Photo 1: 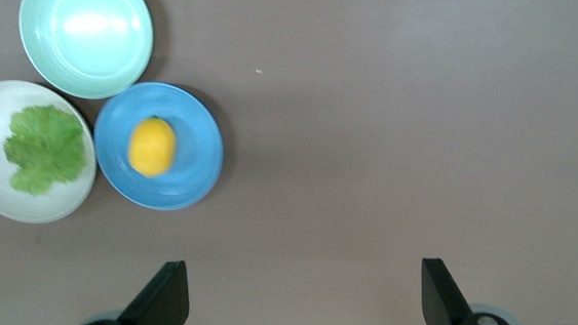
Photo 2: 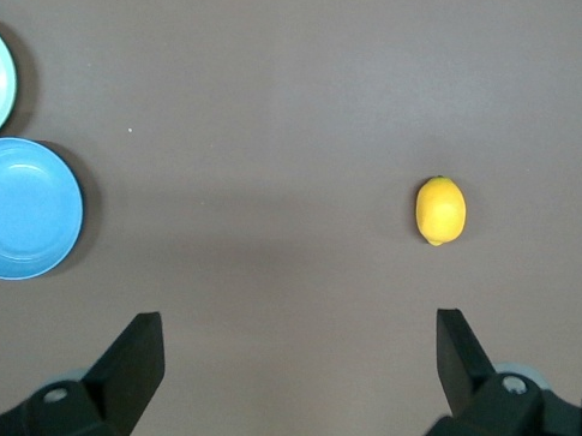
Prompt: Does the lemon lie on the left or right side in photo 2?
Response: Right.

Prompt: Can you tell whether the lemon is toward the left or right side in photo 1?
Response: Left.

